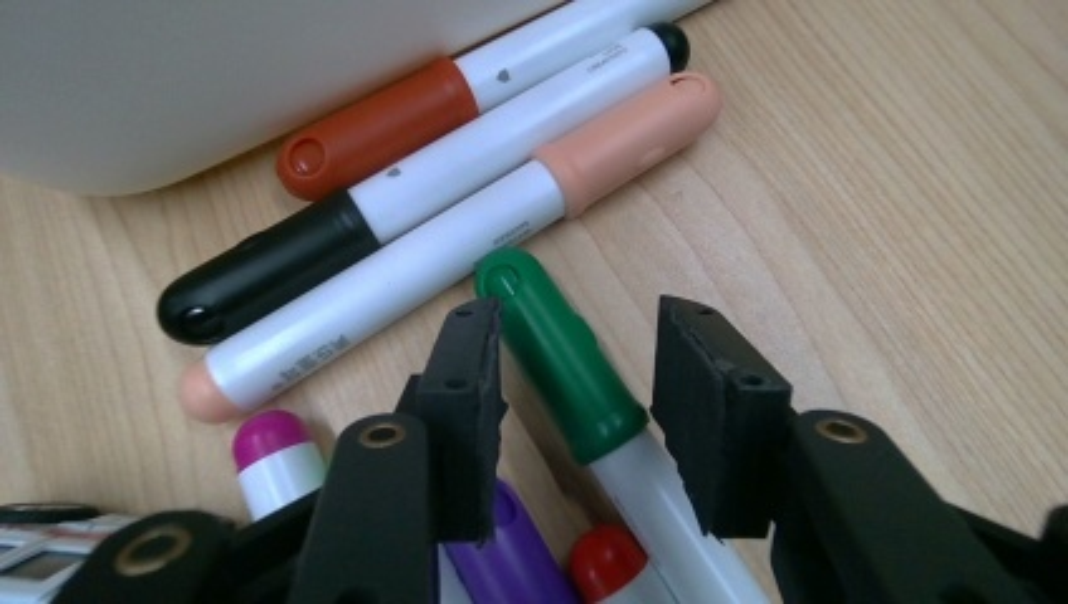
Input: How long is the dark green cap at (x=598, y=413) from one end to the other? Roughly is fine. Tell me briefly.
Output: close to 5 centimetres
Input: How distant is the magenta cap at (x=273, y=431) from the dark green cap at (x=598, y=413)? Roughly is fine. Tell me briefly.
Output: Straight line: 6 centimetres.
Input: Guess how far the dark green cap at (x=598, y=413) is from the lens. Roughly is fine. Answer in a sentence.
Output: That's 11 centimetres.
